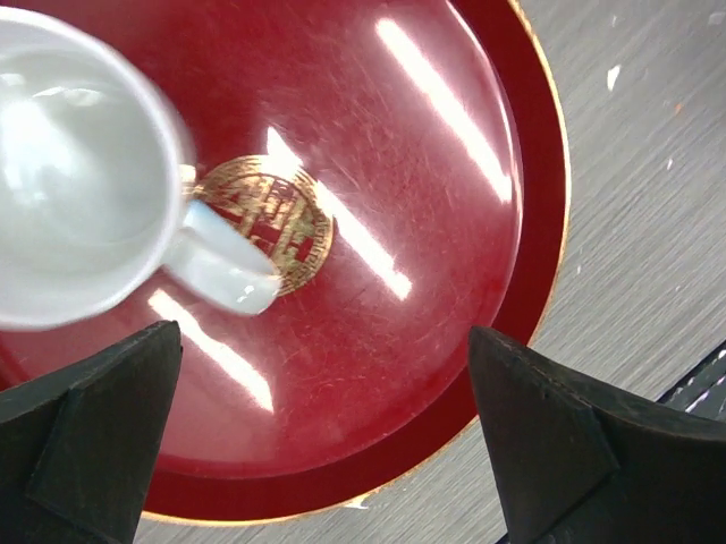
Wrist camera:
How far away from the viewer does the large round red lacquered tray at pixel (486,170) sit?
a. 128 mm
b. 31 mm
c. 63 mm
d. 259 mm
d

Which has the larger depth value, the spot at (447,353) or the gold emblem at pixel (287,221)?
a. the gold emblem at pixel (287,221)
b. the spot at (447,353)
b

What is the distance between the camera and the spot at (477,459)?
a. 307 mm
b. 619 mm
a

